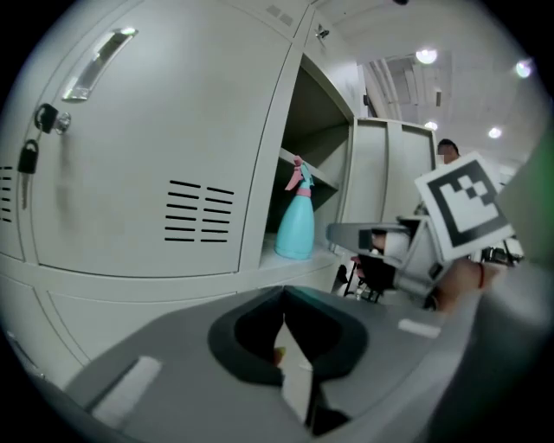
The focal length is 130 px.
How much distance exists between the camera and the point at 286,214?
269 millimetres

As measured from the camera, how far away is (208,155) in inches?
4.46

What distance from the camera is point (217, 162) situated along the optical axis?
121 mm

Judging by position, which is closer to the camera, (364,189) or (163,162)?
(163,162)

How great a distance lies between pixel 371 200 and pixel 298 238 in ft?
0.753

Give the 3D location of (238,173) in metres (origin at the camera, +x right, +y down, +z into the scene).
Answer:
(-0.045, -0.054, 0.138)

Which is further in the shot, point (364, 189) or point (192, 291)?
point (364, 189)

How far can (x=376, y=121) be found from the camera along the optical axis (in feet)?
0.888

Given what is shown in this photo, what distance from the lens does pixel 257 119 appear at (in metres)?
0.135

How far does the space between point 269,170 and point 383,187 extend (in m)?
0.311

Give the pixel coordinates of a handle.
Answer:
(99, 63)

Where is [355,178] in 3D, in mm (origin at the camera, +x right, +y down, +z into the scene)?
(211, -119, 320)

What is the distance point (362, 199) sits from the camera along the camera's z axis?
0.312 metres

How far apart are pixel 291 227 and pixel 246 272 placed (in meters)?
0.124

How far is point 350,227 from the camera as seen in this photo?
0.407 ft

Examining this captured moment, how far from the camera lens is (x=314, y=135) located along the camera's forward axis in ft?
1.537

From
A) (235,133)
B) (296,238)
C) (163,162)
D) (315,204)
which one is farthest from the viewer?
(315,204)

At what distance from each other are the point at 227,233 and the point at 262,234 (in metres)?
0.048
